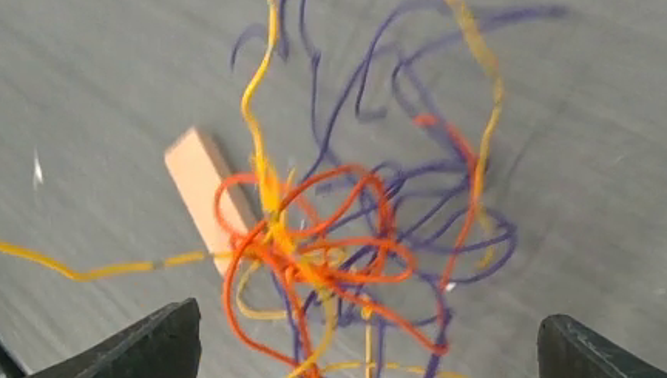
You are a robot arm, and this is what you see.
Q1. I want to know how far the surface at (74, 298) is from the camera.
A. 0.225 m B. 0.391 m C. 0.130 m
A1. B.

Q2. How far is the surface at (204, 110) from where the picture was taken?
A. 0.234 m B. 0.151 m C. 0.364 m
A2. C.

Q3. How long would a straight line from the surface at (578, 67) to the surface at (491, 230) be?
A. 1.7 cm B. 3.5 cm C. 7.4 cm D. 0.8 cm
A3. C.

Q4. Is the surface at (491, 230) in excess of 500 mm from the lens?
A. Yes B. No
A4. B.

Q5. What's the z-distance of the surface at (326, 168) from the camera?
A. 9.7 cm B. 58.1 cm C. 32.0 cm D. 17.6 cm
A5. C.

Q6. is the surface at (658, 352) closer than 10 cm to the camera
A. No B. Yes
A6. A.

